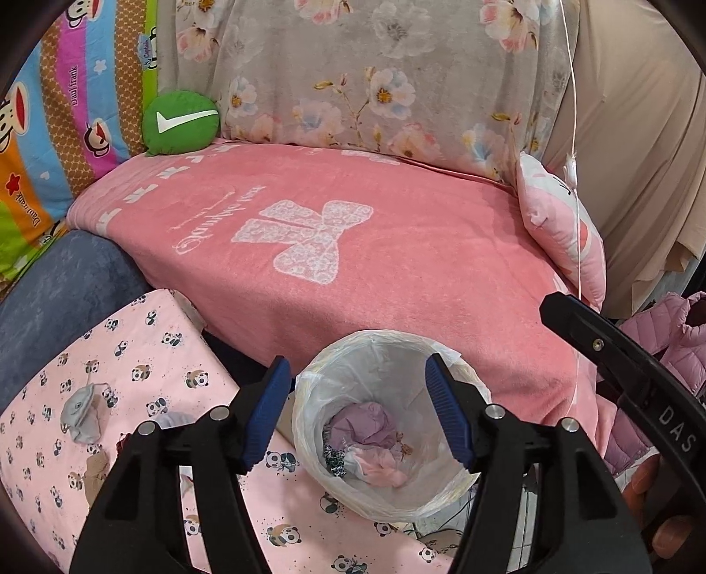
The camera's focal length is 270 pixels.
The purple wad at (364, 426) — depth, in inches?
17.4 inches
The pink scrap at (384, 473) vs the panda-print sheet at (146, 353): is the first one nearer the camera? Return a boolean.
False
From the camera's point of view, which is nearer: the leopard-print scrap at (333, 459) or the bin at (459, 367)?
The bin
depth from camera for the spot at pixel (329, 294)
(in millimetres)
392 millimetres
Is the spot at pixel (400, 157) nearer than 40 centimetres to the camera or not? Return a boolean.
False
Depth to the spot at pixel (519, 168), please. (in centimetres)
64.1 centimetres
